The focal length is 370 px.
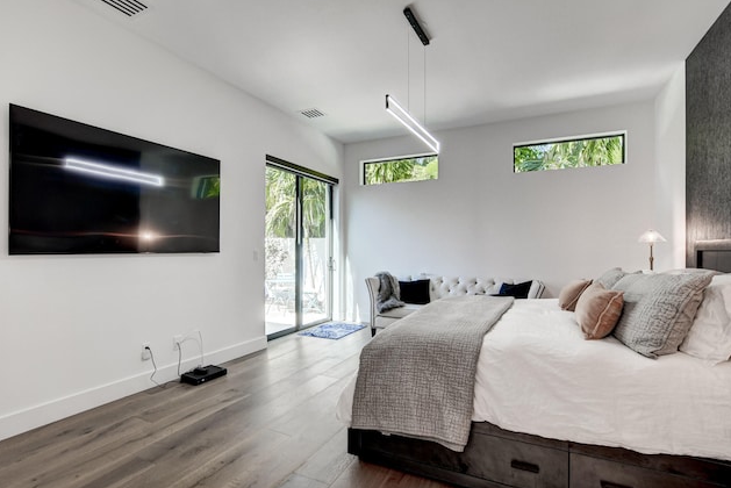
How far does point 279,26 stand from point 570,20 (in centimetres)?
230

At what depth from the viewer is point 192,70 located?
11.8 feet

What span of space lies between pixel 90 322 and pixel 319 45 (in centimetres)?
292

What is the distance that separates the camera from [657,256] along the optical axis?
14.0 ft

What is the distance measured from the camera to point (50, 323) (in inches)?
100

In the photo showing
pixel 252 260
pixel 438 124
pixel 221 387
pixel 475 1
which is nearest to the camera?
pixel 475 1

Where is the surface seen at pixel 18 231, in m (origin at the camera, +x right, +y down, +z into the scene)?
(-2.25, -0.08, 2.36)

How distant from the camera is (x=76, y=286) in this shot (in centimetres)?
269

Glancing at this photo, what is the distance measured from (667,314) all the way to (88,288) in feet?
12.0

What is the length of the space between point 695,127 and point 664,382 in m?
2.93

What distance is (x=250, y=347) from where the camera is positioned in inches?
166

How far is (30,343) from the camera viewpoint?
8.04 feet

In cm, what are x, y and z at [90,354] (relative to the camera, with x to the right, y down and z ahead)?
(-209, 84, 276)

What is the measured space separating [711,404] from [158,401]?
3403mm

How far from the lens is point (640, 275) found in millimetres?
2297

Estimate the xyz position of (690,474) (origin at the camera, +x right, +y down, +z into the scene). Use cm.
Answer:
(134, 95, 151)

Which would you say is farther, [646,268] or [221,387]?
[646,268]

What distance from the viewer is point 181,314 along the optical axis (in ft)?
11.4

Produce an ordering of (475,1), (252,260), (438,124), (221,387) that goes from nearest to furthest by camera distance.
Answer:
(475,1) < (221,387) < (252,260) < (438,124)

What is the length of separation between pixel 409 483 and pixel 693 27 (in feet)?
13.2

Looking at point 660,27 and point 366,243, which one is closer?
point 660,27

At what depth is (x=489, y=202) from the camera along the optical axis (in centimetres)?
516
